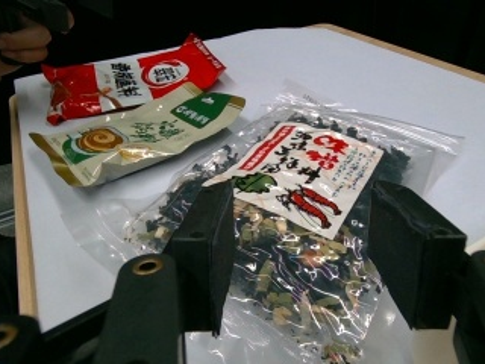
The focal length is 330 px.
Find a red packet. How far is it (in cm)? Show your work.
Location: (112, 85)
Endpoints: (53, 94), (215, 59)
Size in the image = sqrt((215 - 53)^2 + (94 - 59)^2) = 166 px
Actual size: about 20.2 cm
Depth = focal length * actual size / size in the image = 330 * 20.2 / 166 = 40.2 cm
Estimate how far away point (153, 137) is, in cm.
32.4
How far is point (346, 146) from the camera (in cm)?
28.3
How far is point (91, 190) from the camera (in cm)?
27.5
